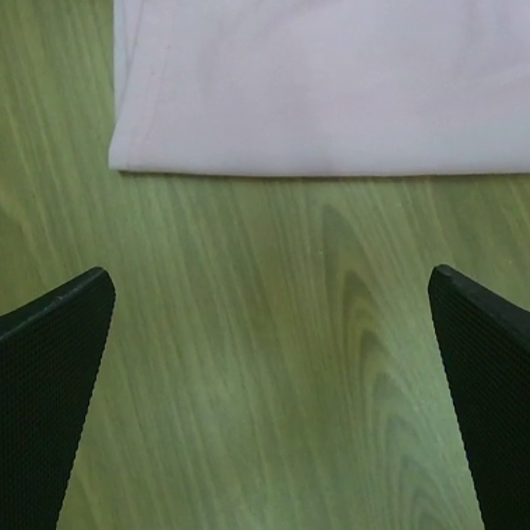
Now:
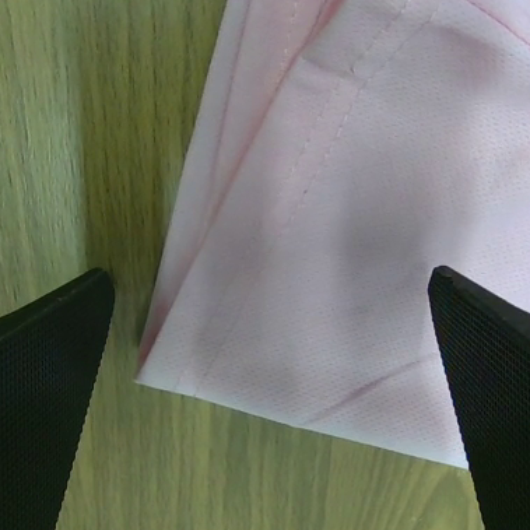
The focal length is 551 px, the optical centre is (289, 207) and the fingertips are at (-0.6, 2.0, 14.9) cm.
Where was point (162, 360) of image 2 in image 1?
[118, 144]
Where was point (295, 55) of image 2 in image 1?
out of view
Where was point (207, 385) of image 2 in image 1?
[145, 152]
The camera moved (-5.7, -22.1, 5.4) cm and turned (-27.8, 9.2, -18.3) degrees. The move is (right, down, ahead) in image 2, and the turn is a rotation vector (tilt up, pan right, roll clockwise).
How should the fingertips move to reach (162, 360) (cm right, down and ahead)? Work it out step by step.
Same point in image 1: (118, 144)
Lens distortion: small
Without the rotation = (118, 144) rotated by (27.8, -9.2, 18.3) degrees = (49, -274)
Shift in y = -274 − 360 = -634 px
Pixels from centre = -274 − 207 = -481 px
Depth = (focal length × move down − pixels from centre × move ahead) ÷ shift = (551 × (-22.1) − (-481) × 5.4) ÷ (-634) = (-12177.1 − (-2597.4)) ÷ (-634) = -9579.7 ÷ (-634) = 15.1 cm
Right of the camera = (x − centre x) × depth ÷ focal length = (162 − 289) × 15.1 ÷ 551 = -3.5 cm
Down from the camera = (y − centre y) × depth ÷ focal length = (360 − 207) × 15.1 ÷ 551 = 4.2 cm
Offset = (right, down, depth) − fingertips = (-3.5, 4.2, 15.1) − (-0.6, 2.0, 14.9) = (-2.9, 2.2, 0.2) cm
Is that point where the fingertips would close? maybe
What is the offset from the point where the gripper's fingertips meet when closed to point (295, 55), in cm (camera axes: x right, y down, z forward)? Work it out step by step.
Same point in image 1: out of view, so can't triangulate
Depth by eye ≈ 13.5 cm
Right of the camera = (x − centre x) × depth ÷ focal length = (295 − 289) × 13.5 ÷ 551 = 0.1 cm
Down from the camera = (y − centre y) × depth ÷ focal length = (55 − 207) × 13.5 ÷ 551 = -3.7 cm
Offset = (right, down, depth) − fingertips = (0.1, -3.7, 13.5) − (-0.6, 2.0, 14.9) = (0.7, -5.7, -1.4) cm
Is that point where the fingertips would close? no
